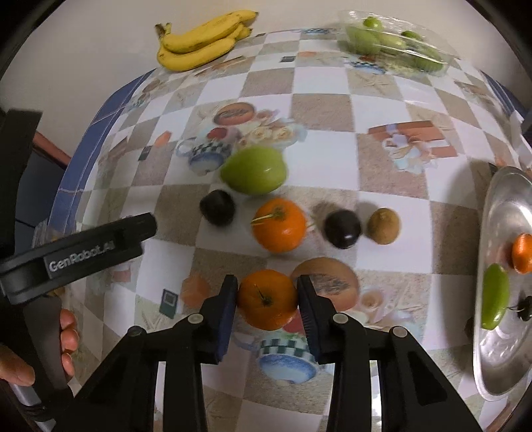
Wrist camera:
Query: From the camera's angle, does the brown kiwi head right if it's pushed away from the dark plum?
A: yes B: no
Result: A
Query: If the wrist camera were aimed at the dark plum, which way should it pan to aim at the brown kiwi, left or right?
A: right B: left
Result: A
